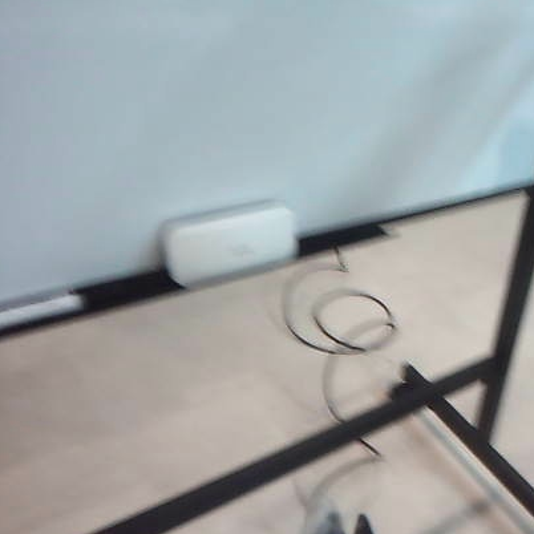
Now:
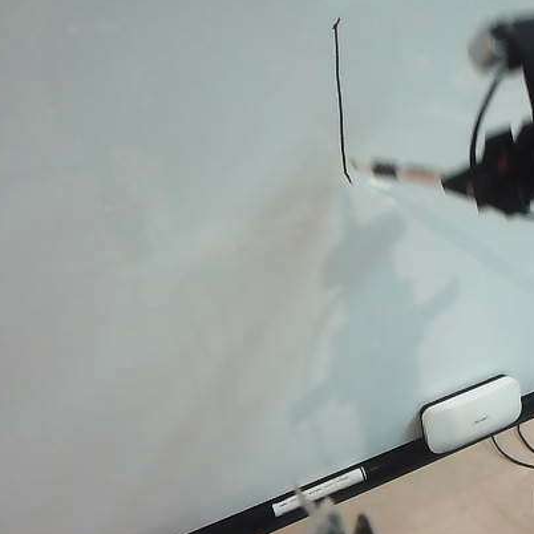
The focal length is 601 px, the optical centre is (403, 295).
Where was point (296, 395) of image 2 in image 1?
out of view
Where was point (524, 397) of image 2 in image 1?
[301, 240]
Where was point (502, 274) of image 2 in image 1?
[281, 69]
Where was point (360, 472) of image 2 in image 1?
[75, 300]
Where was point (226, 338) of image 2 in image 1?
out of view
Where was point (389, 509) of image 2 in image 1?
[158, 382]
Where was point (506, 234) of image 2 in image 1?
[289, 14]
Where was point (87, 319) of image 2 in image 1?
out of view
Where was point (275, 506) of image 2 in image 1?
out of view
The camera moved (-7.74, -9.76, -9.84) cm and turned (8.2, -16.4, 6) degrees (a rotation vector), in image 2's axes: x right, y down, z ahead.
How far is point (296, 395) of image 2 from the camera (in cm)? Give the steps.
Same point in image 1: out of view, so can't triangulate
Estimated depth ≈ 63.9 cm
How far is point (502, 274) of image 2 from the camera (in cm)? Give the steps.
Same point in image 1: (281, 69)
Lens distortion: small
With the camera's turn undone = (281, 69) rotated by (-8.2, 16.4, -6) degrees = (439, 171)
Disparity in y = 171 - 274 = -103 px
Pixels from centre = 171 - 295 = -124 px
Depth = (focal length × move down - pixels from centre × move ahead) / disparity = (601 × (-9.76) - (-124) × (-9.84)) / (-103) = (-5865.76 - 1220.16) / (-103) = -7085.92 / (-103) = 68.8 cm
